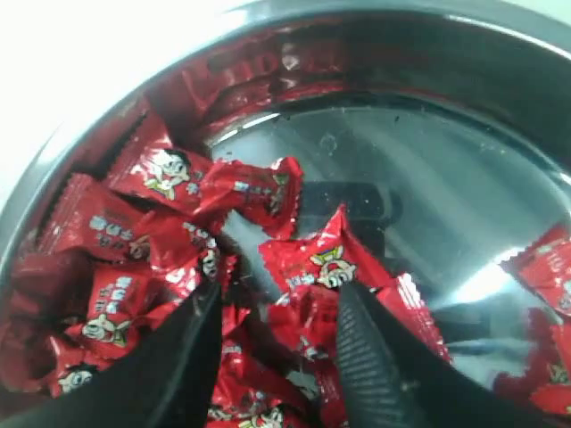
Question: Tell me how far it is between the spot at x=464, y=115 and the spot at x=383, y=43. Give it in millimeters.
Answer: 41 mm

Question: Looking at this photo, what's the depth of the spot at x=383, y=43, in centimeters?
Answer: 13.1 cm

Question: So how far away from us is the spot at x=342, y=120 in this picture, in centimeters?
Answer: 15.7 cm

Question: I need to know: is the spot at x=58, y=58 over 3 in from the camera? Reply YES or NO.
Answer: YES

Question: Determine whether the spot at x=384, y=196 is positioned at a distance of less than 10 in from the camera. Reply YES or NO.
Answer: YES

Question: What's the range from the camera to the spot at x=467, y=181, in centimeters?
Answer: 15.0 cm

